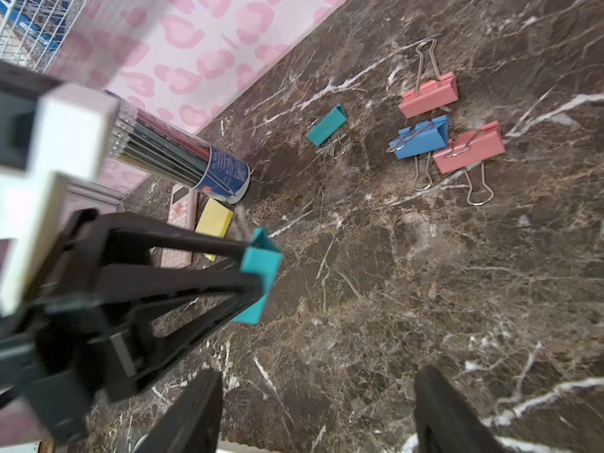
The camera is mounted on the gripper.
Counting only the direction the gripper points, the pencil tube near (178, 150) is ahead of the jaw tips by 13.2 in.
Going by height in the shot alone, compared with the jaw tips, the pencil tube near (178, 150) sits higher.
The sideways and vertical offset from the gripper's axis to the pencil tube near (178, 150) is 6.9 in to the left and 1.8 in down.
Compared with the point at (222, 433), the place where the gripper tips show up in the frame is higher.
